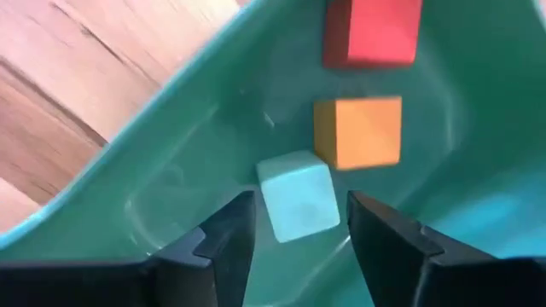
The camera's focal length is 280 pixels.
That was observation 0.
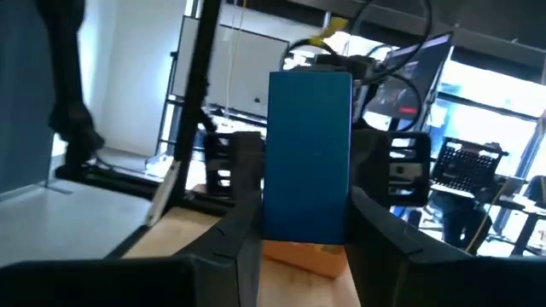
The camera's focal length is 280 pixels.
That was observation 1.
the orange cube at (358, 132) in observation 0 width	4.1 cm
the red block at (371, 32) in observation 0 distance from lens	10.9 cm
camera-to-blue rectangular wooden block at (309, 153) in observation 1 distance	9.4 cm
